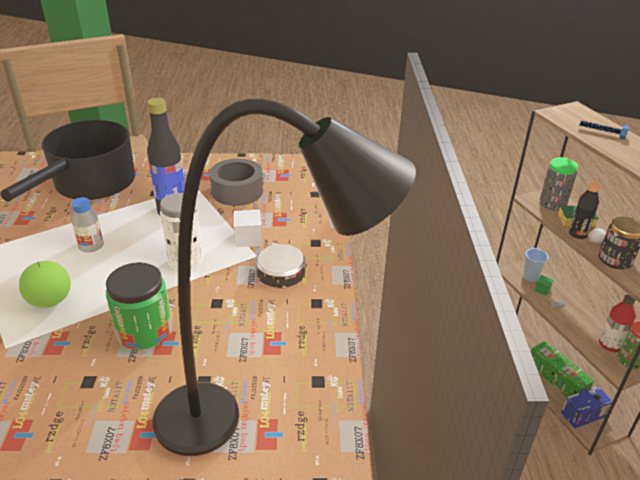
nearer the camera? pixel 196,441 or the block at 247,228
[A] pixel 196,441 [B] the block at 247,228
A

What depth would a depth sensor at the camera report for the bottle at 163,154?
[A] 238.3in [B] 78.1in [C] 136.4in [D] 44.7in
D

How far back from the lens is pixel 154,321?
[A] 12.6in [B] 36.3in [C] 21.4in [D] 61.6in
B

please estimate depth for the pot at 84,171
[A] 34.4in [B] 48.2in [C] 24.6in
B

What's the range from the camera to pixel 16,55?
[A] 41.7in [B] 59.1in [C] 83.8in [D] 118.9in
C

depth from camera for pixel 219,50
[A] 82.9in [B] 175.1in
B

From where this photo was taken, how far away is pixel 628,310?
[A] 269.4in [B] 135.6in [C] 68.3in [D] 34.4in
C

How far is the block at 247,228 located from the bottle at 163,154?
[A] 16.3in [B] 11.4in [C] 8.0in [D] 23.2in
C

